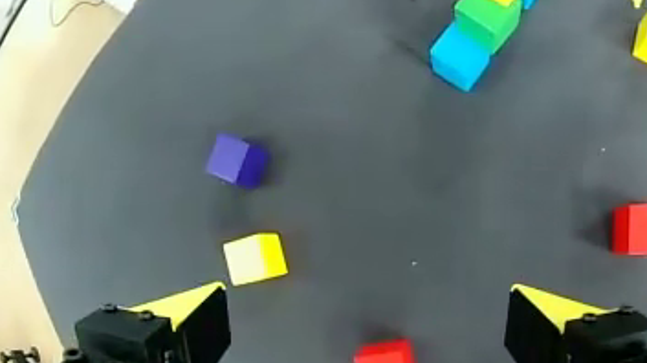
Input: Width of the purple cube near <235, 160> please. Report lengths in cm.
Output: 4.3 centimeters
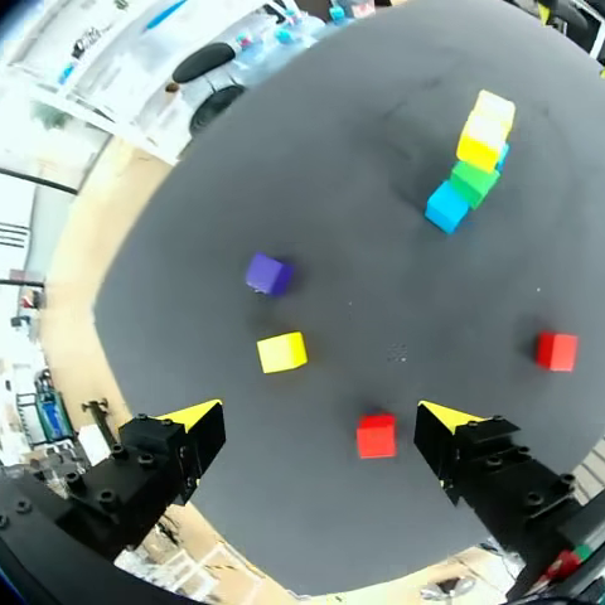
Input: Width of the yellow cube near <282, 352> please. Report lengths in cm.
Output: 4.3 centimeters
